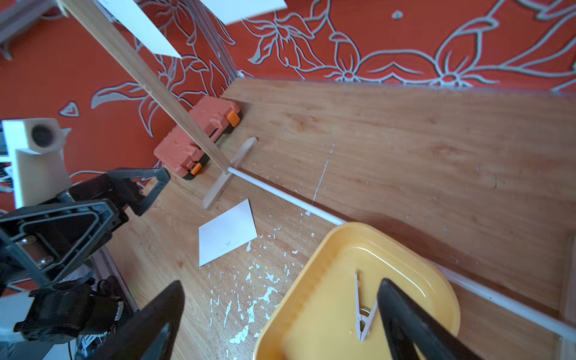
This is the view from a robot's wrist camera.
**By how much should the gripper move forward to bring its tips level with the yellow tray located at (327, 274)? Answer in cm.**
Approximately 16.8 centimeters.

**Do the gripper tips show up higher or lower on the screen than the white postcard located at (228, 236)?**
Lower.

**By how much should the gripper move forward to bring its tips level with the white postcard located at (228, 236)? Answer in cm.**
Approximately 28.4 centimeters.

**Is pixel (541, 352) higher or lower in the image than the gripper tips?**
Lower.

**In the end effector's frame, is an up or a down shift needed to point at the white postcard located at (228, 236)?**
Down.

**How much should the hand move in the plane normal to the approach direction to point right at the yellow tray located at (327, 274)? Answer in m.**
Right: 0.074 meters, then down: 0.197 meters.

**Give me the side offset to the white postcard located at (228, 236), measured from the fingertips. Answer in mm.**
Left: 124 millimeters.

